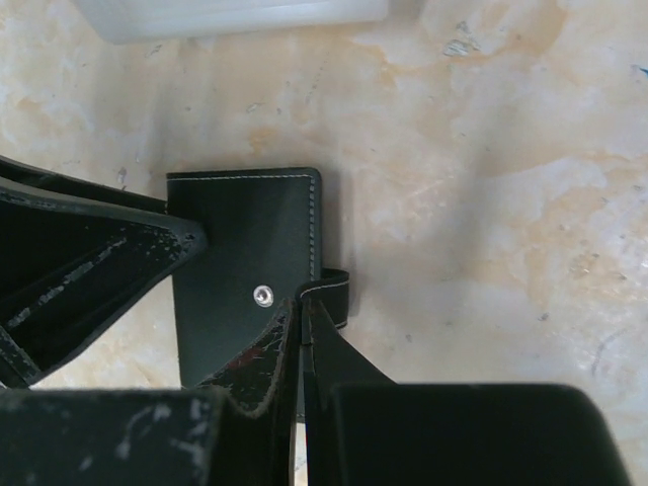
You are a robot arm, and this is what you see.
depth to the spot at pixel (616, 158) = 143 mm.
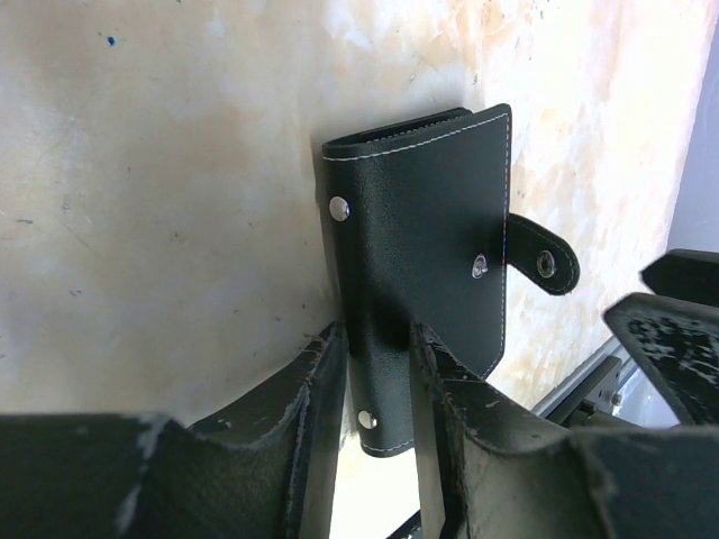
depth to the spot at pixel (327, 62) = 126 mm.
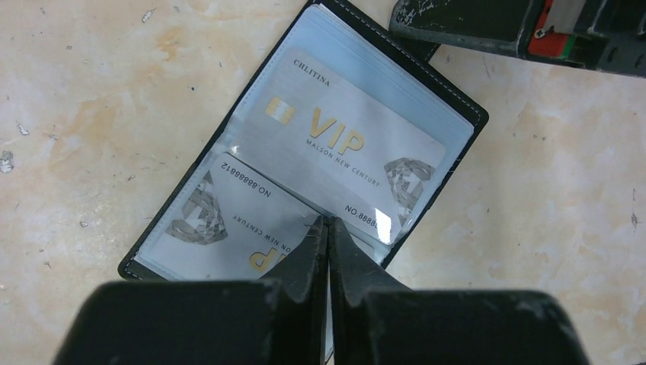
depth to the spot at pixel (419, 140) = 158 mm.
